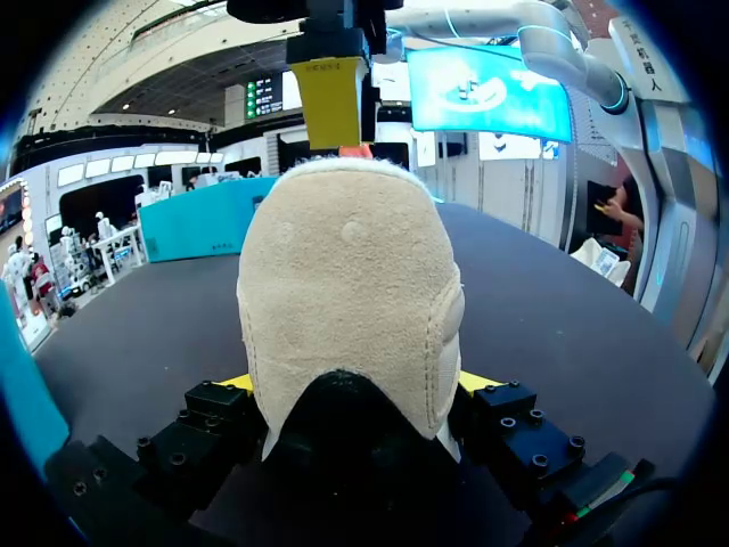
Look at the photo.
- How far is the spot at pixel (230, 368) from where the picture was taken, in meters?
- 0.153m.
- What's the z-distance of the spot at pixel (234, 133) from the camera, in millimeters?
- 5704mm.
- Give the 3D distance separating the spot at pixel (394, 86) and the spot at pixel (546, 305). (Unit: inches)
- 273.5in.
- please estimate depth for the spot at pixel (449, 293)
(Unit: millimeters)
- 62mm.
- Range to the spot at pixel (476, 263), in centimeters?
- 32.1cm.
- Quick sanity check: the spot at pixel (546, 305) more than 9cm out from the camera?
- Yes.
